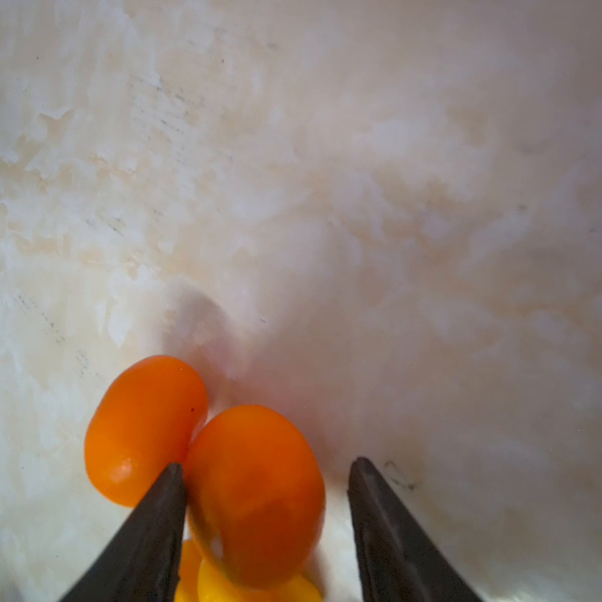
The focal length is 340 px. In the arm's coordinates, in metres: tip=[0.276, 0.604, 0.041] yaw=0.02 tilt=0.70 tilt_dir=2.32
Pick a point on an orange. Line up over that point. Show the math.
Orange: at (152, 410)
Where the gripper would land: (264, 479)
Gap right in the picture ≈ -0.028 m
Gap up in the picture ≈ 0.019 m
Picture right, in the arm's axes = (cos(yaw), sin(yaw)) = (cos(0.02), sin(0.02)) = (1.000, 0.020)
Picture up, in the arm's axes = (-sin(yaw), cos(yaw)) = (-0.020, 1.000)
Move = gap right * picture right + gap up * picture up = -0.028 * (1.000, 0.020) + 0.019 * (-0.020, 1.000) = (-0.028, 0.018) m
Goal = tip + move = (0.276, 0.604) + (-0.028, 0.018) = (0.248, 0.622) m
Distance to move = sqrt((-0.028)^2 + 0.018^2) = 0.033 m
Lined up to begin with (within 0.02 m)? 0.033 >= 0.02, so no
